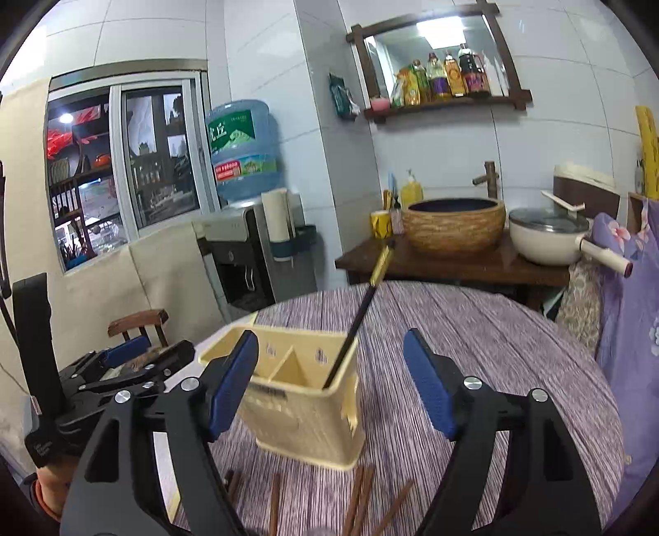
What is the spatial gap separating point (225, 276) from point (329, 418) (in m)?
0.95

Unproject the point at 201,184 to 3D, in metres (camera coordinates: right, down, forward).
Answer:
(-0.568, -0.363, 0.973)

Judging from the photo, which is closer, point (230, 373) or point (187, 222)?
point (230, 373)

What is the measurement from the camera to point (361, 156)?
3.374 feet

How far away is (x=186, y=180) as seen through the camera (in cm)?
95.2

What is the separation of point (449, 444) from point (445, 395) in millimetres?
233

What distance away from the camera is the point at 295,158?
913 millimetres

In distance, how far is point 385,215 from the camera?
1052mm

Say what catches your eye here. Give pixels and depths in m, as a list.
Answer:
- purple striped tablecloth [473,330]: 0.392 m
- pale yellow utensil caddy [304,417]: 0.177 m

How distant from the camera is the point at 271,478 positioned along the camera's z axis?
0.21m

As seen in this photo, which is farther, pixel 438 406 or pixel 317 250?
pixel 317 250

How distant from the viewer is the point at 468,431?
5.2 centimetres

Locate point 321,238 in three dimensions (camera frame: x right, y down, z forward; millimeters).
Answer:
(-33, -108, 990)

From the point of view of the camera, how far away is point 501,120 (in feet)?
2.38

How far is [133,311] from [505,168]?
61.71 inches

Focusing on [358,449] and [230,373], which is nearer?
[230,373]

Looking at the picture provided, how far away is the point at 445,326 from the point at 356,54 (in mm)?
1254

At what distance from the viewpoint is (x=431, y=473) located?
183mm
